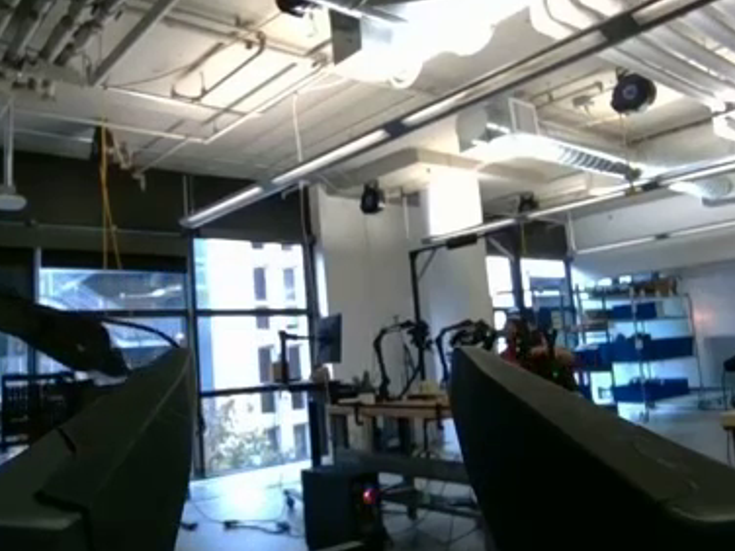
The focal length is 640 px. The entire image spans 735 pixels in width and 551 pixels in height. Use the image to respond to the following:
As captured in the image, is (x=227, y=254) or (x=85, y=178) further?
(x=227, y=254)

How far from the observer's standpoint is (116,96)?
3.470 m

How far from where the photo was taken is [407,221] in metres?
5.010

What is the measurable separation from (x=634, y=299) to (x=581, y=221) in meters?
0.664

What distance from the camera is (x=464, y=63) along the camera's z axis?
3.593m

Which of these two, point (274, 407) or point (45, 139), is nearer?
point (45, 139)

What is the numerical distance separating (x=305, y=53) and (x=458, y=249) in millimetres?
2103

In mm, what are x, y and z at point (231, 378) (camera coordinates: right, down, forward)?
(-1000, 751, 4580)

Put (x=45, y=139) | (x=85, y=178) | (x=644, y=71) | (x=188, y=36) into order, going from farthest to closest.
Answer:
(x=85, y=178)
(x=45, y=139)
(x=644, y=71)
(x=188, y=36)

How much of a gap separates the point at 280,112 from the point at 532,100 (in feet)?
5.065

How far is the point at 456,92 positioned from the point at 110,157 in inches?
90.89

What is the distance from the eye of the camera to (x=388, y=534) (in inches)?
143.24

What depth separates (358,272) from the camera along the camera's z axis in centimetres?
486.0

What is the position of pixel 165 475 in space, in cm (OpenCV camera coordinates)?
(-2.7, 2.7, 8.2)

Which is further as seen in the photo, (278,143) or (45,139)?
(278,143)

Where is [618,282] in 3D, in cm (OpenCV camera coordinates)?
(174.0, 4.8, 475.7)

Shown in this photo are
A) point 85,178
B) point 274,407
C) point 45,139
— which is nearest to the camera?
point 45,139

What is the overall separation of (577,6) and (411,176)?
2370 mm

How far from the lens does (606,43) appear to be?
9.401 ft

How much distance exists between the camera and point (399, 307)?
486.2 cm

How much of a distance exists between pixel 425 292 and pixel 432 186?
2.651 ft

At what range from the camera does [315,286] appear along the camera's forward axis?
4.808m

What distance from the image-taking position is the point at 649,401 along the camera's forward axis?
4.532m
